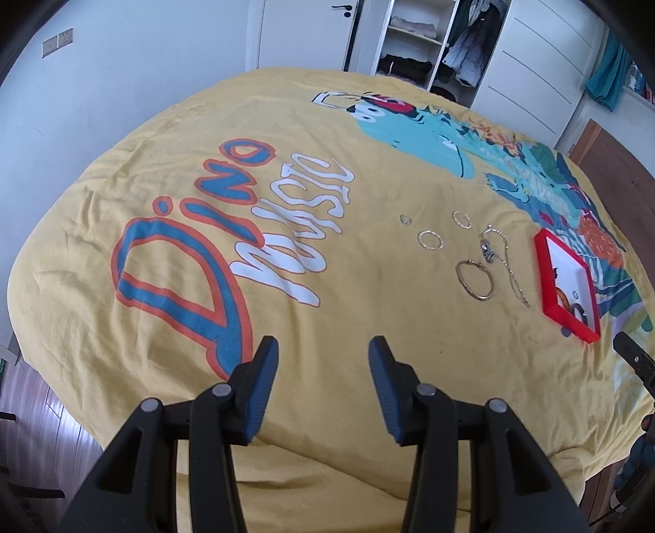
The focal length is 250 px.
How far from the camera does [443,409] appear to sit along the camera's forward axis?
0.065m

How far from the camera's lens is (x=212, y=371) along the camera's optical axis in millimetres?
196

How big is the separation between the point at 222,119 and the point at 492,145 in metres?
0.904

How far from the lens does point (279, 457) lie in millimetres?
163

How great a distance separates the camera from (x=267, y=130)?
1.449 ft

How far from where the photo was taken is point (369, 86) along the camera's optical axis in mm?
790

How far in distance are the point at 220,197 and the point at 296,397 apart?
267 millimetres

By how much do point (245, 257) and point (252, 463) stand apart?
20.4 cm

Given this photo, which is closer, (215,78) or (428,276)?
(428,276)

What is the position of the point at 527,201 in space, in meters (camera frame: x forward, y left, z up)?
(0.498, -0.557, 0.205)

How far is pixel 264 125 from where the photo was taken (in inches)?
17.85

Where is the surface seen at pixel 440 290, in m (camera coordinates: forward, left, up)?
(0.298, -0.149, -0.017)

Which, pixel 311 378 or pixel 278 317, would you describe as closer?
pixel 311 378

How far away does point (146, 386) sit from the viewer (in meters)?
0.175

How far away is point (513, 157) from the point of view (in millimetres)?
678

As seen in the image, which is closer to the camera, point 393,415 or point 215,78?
point 393,415

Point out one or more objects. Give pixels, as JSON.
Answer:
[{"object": "gold bangle", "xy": [475, 281]}, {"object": "red box", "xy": [549, 254]}]

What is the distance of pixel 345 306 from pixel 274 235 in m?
0.114
